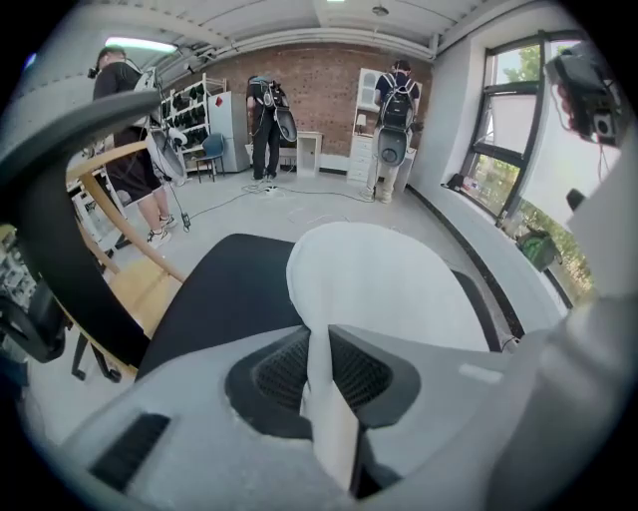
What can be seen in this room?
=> There are three standing people wearing backpack-like gear, some chairs, shelves, white furniture, cables on the floor, a brick wall and windows.
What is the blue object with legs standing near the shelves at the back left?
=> It is a blue chair.
The surface at (329, 148) is how far from the camera in metres? Just the number.
=> 2.56
Which one's nearer, the surface at (255, 156) or the seat at (225, 299)?
=> seat at (225, 299)
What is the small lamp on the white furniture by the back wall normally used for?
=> It is normally used to give light.
Estimate the camera's range to the surface at (198, 316). (Unit: metres) Just the number.
=> 0.15
